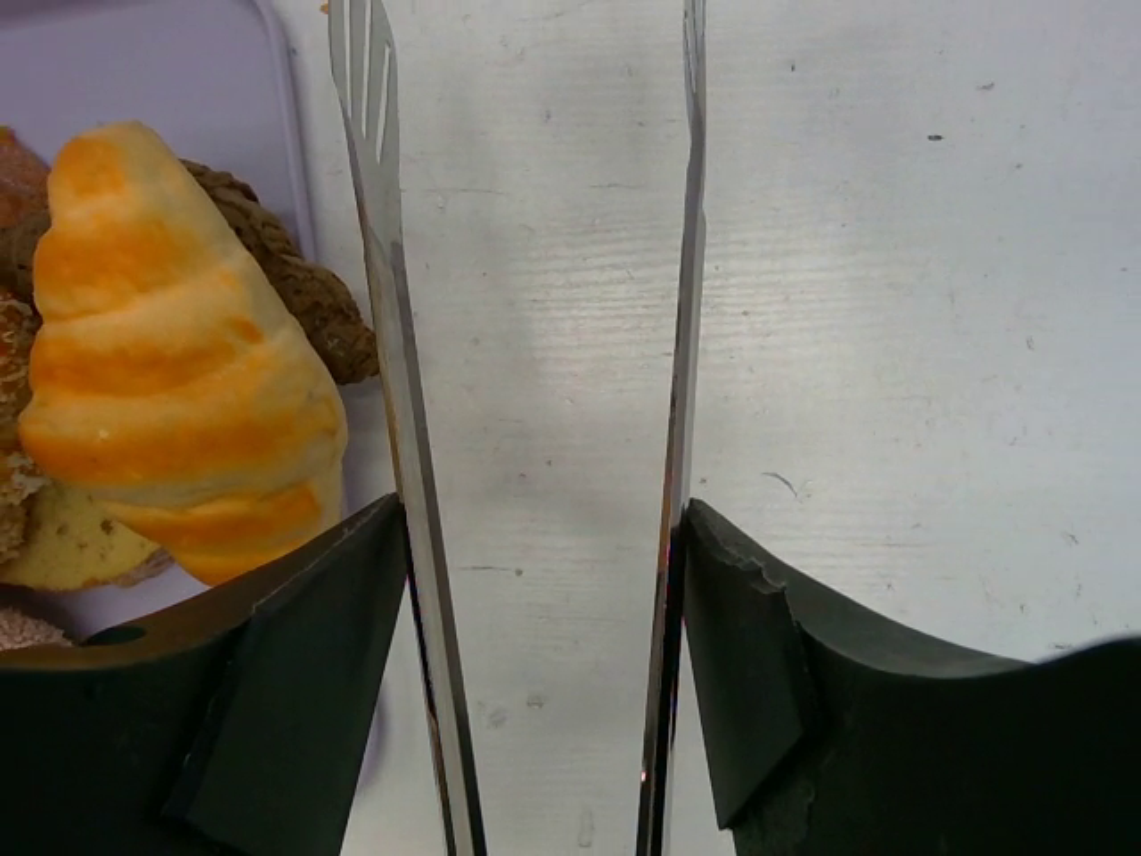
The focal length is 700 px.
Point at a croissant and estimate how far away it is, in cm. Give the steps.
Location: (188, 405)
Edges: (27, 453), (269, 286)
Size in the image = √((269 − 27)² + (453 − 286)²) = 294 px
Actual size ≈ 7.1 cm
Distance from the camera = focal length × actual size ÷ size in the image = 700 × 7.1 ÷ 294 = 16.9 cm
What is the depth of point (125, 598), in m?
0.26
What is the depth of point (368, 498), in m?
0.25
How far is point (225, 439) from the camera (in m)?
0.17
